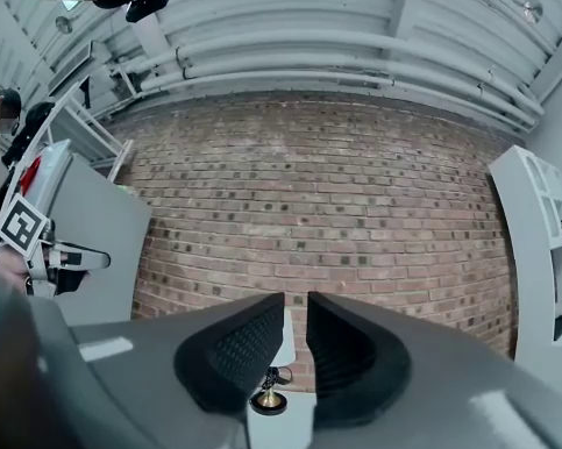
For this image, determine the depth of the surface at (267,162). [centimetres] 92.1 cm
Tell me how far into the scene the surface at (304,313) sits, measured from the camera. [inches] 27.5 in
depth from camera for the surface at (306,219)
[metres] 0.810 m
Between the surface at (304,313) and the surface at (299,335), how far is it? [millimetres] 95 mm
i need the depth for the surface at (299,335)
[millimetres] 675 mm
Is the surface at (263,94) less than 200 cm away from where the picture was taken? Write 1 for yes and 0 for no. 1
